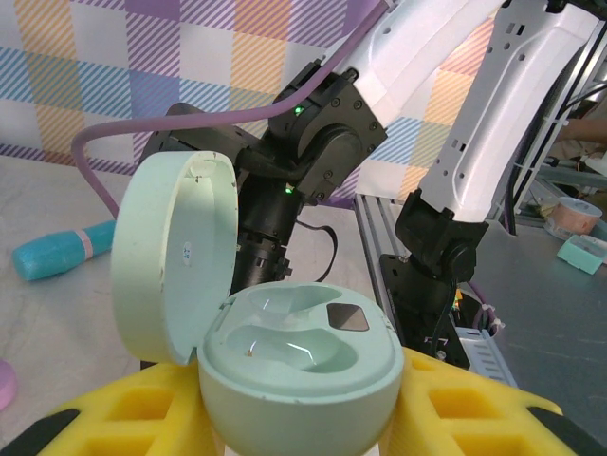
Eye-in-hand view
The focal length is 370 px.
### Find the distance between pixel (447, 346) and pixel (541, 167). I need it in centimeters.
about 89.6 centimeters

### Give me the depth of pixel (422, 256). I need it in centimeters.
about 40.0 centimeters

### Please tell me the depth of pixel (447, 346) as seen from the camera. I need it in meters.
about 0.415 meters

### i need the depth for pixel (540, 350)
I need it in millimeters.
about 448 millimeters

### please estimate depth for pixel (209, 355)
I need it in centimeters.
about 6.6 centimeters

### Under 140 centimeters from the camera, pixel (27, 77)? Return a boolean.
true

